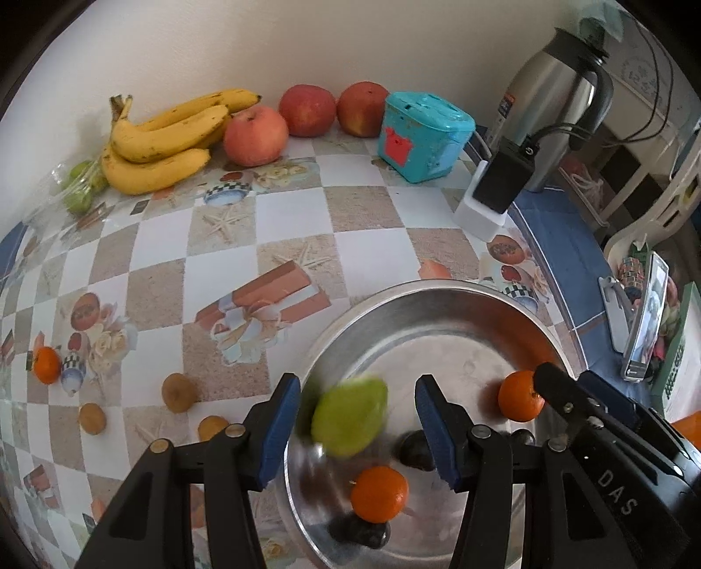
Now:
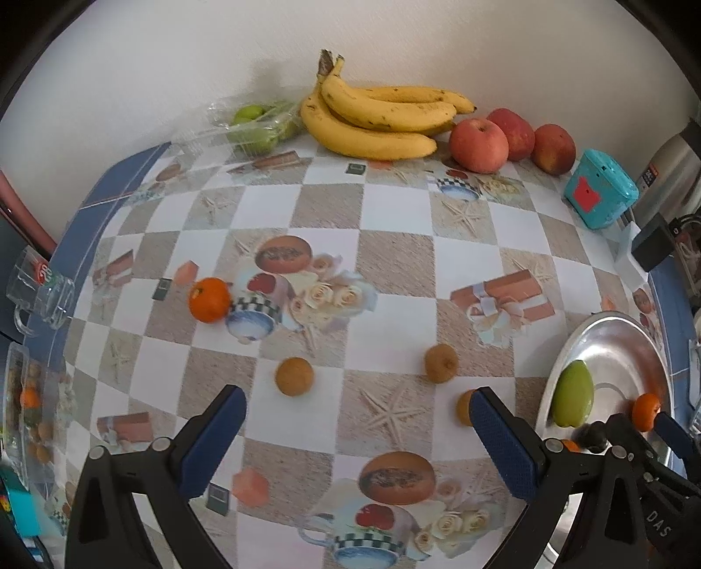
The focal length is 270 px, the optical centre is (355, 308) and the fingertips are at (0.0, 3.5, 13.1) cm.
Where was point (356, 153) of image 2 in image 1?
[141, 190]
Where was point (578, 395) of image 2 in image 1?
[352, 405]
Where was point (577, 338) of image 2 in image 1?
[338, 331]
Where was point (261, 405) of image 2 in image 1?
[87, 445]
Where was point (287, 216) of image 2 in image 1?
[88, 274]
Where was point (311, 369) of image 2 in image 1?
[101, 411]
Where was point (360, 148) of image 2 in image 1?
[140, 185]
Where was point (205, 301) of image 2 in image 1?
[41, 368]
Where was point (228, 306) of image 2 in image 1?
[59, 366]
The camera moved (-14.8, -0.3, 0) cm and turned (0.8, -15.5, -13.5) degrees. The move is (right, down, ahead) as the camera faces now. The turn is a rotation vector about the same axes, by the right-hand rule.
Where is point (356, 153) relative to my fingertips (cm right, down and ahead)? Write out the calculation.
Match in image 1: (141, 190)
Lens distortion: too large to triangulate
Depth ≈ 27.3 cm
Right of the camera ≈ 0.1 cm
Down from the camera ≈ -17.8 cm
From the fingertips = (right, down, depth) - fingertips = (0.1, -17.8, 27.3) - (0.0, 3.5, 13.1) = (0.1, -21.3, 14.2) cm
Would closing now pinch that exact spot? no
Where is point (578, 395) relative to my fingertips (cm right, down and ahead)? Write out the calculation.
Match in image 1: (352, 405)
Lens distortion: too large to triangulate
Depth ≈ 13.9 cm
Right of the camera ≈ 16.4 cm
Down from the camera ≈ 6.4 cm
From the fingertips = (right, down, depth) - fingertips = (16.4, 6.4, 13.9) - (0.0, 3.5, 13.1) = (16.4, 2.9, 0.8) cm
Would closing now pinch that exact spot? no
